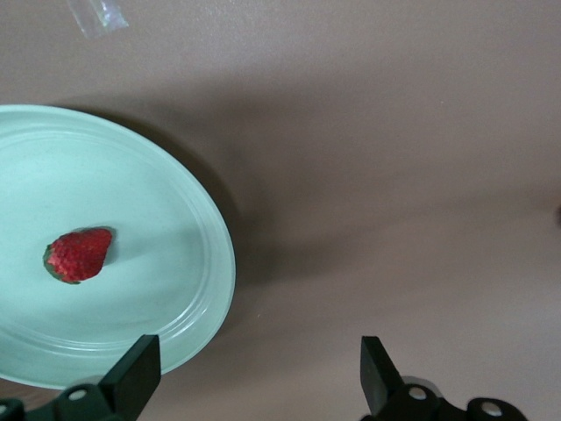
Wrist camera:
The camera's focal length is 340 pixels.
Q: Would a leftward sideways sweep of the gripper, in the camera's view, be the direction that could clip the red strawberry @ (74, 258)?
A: yes
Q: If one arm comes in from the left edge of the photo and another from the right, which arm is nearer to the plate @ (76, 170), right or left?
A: left
